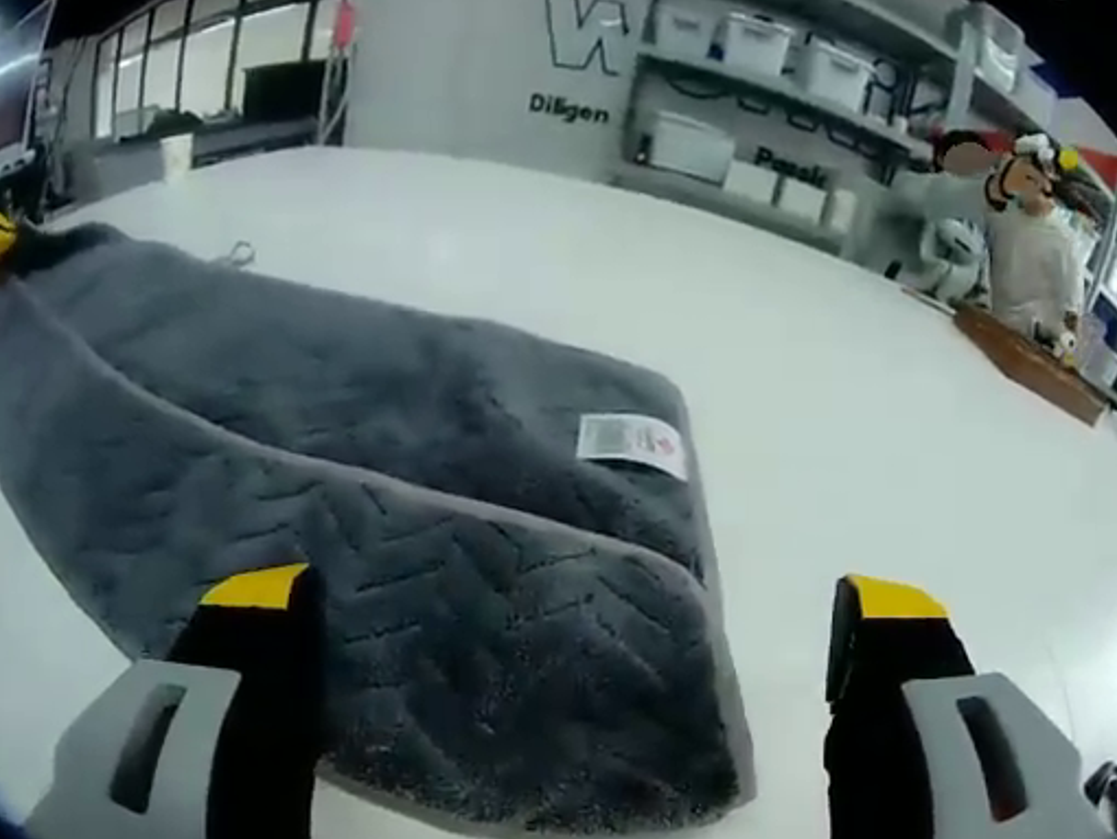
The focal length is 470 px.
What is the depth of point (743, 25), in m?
1.40
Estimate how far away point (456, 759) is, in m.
0.08
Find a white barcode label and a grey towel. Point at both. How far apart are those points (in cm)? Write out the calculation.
White barcode label: pixel (629, 437), depth ≈ 20.2 cm
Grey towel: pixel (196, 423), depth ≈ 15.4 cm
Offset in the image plane ≈ 18.7 cm
Depth offset = 20.2 - 15.4 = 4.8 cm
Straight-line distance = √(offset in the image plane² + depth offset²) = √(18.7² + 4.8²) = 19.3 cm
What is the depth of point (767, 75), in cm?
148.5
